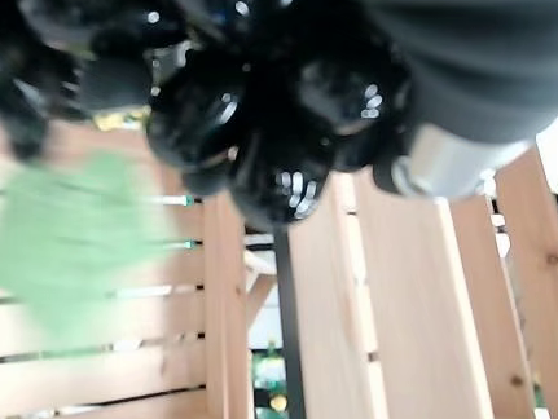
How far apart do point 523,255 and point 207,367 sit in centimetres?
50.7

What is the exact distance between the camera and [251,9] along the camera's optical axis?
6.6 centimetres

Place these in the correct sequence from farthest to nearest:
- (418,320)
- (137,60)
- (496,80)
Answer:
(418,320) → (137,60) → (496,80)

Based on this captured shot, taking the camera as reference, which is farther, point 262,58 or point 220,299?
point 220,299

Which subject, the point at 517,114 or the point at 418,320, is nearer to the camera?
the point at 517,114

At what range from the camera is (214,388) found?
649mm

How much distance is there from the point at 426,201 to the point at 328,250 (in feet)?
0.302

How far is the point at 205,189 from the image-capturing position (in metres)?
0.104

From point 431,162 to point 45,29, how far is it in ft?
0.269

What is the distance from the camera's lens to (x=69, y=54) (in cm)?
9.5

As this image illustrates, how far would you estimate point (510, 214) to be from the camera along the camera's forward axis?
58.3cm

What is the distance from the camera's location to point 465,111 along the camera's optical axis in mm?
74

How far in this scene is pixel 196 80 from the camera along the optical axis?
8.2 cm

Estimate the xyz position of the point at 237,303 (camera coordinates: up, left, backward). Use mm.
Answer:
(-147, 66, -636)

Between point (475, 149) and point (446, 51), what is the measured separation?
2.5 centimetres

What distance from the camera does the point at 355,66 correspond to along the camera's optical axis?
74 mm

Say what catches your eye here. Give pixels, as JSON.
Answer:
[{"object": "grapes", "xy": [219, 110]}]

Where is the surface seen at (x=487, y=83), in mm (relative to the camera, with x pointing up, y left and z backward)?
(20, -33, -66)
